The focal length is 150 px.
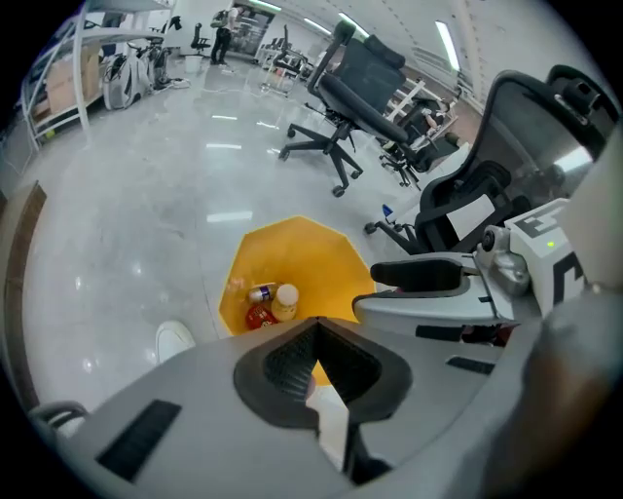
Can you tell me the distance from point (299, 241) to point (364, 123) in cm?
67.5

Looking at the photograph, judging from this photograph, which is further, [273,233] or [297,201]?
[297,201]

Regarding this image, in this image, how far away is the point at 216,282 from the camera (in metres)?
0.37

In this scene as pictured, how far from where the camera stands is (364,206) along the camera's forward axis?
0.99 metres

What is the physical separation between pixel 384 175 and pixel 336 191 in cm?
130.5

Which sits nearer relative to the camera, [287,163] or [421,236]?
[421,236]

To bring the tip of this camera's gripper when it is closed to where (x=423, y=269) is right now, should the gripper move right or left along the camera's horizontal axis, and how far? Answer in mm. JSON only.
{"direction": "right", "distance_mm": 113}

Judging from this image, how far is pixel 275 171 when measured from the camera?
703 mm

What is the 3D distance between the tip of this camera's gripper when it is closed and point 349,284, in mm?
175

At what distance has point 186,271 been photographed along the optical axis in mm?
336

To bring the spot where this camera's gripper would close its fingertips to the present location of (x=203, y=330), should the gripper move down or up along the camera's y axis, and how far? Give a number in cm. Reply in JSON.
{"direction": "down", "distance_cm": 16.7}

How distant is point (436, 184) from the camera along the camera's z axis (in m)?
0.50

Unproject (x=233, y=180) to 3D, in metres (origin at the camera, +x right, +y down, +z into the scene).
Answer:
(-0.344, -0.280, 0.546)

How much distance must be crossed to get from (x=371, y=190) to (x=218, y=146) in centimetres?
117.0

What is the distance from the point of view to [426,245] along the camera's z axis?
1.835 ft

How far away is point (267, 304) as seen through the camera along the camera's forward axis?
391 mm

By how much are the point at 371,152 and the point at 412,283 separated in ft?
8.48

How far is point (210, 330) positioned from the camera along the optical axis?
30.8 centimetres

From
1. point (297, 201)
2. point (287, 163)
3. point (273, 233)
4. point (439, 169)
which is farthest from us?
point (439, 169)

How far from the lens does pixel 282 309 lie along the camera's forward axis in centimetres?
34.8

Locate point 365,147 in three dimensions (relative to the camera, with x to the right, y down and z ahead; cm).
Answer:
(82.4, -159.5, 202.8)

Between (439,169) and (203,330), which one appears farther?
(439,169)

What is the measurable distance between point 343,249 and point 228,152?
761 mm

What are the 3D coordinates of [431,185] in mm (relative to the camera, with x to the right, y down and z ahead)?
(526, -274, 526)

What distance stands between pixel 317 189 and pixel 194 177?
0.61m

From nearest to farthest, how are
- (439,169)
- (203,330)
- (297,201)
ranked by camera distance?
1. (203,330)
2. (297,201)
3. (439,169)

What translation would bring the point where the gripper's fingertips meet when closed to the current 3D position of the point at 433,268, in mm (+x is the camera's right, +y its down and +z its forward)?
(120, -30, 21)
